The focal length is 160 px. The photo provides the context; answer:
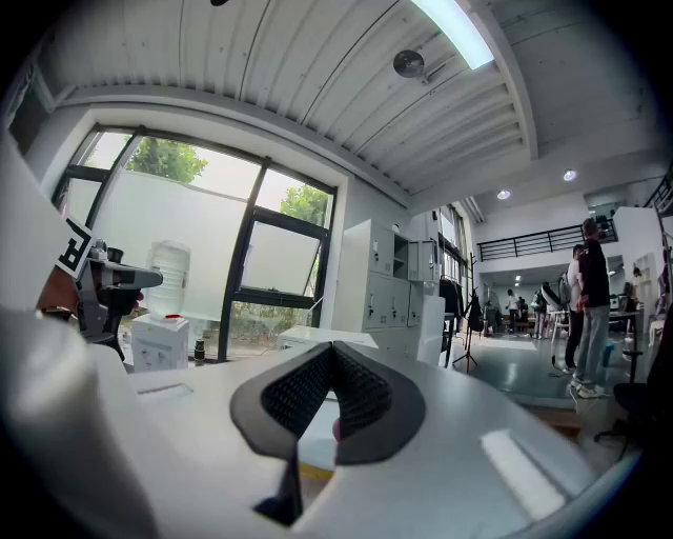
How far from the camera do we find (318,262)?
1843mm

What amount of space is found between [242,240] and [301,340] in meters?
1.14

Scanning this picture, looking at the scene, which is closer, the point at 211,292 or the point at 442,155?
the point at 211,292

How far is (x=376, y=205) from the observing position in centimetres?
196.5

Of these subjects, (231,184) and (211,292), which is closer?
(211,292)

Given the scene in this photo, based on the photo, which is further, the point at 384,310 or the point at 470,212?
the point at 470,212

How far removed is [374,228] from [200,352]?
179.3 cm

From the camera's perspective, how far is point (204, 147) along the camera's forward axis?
118.1 cm

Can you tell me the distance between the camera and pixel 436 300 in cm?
166.4

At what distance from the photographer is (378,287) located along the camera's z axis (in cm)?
122.5

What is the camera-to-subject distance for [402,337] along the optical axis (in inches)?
53.02

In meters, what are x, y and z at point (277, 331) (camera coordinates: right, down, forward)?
(-0.576, 0.682, 1.530)

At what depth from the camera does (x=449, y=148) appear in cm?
131.2

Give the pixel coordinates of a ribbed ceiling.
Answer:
[263,75]

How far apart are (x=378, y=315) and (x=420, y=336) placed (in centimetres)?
75.9

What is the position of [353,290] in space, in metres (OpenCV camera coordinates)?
(0.168, 0.203, 1.274)

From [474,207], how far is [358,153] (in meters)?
5.41

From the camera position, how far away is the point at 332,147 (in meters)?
1.54
